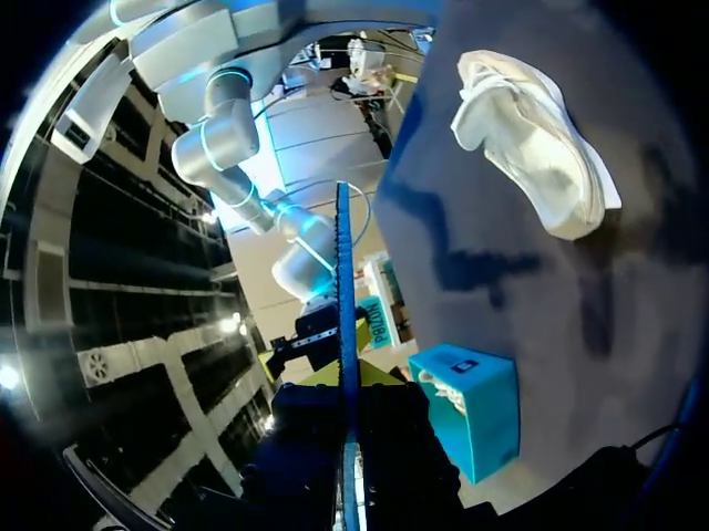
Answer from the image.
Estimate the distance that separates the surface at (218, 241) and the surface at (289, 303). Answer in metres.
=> 5.12 m
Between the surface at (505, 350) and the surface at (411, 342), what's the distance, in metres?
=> 1.51 m
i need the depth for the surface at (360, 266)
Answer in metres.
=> 2.07 m
